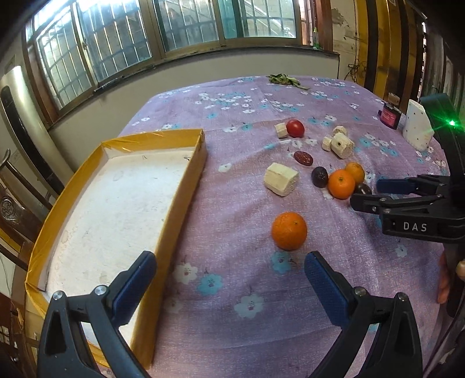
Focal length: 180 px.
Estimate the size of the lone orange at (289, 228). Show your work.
Real size ≈ 3.6 cm
Endpoints: (289, 211), (289, 251)
Apparent size = 251 - 211 = 40 px
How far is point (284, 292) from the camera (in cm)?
13.7
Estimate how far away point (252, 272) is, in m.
0.153
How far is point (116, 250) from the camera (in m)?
0.178
